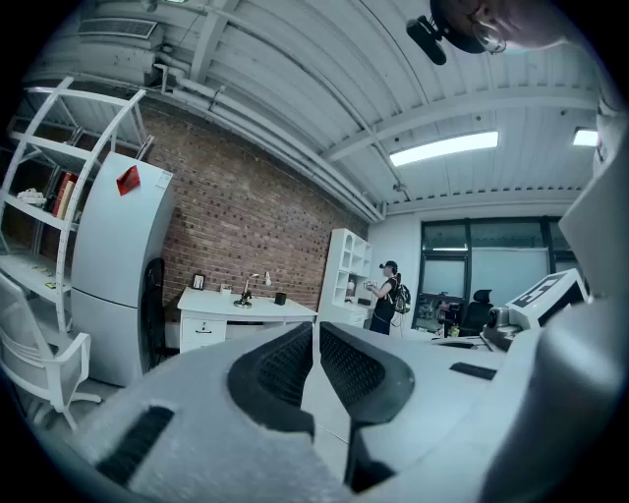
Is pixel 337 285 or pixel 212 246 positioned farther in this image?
pixel 337 285

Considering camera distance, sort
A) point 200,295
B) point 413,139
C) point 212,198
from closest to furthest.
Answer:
1. point 200,295
2. point 212,198
3. point 413,139

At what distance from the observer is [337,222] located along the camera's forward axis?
8.675 ft

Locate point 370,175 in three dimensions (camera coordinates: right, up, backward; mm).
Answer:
(968, 1331, -2354)

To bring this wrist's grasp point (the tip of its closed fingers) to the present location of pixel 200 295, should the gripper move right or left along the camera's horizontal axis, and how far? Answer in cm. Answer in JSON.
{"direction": "left", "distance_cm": 99.9}

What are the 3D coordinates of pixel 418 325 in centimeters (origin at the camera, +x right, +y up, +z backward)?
(202.3, -146.0, -238.9)

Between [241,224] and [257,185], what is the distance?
0.528 meters

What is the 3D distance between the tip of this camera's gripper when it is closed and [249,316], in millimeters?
1123

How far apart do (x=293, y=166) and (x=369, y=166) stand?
121.4 cm

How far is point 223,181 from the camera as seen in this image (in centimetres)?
138.5

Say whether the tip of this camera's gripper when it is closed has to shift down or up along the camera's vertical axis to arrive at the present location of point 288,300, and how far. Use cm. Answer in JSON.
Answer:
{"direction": "down", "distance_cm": 57.1}

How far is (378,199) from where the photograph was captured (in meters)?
3.015

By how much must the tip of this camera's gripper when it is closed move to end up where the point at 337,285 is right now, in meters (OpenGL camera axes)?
(0.336, -0.462, -2.077)

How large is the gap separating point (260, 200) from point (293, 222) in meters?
0.523

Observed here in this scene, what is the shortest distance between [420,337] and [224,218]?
344.6 cm

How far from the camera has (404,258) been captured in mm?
2719

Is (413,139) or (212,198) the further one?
(413,139)

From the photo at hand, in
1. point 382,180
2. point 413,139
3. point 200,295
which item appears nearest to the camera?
point 200,295

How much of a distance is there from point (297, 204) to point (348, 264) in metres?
1.208

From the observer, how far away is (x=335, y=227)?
2608 mm

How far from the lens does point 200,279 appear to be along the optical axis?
1.228 m

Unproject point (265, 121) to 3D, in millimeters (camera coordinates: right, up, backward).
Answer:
(-513, 1370, -1229)

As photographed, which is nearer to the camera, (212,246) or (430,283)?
(212,246)

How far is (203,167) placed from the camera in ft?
4.028

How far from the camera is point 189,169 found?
112.9 centimetres

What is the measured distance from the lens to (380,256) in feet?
10.075

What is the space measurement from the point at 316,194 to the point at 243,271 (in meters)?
1.609
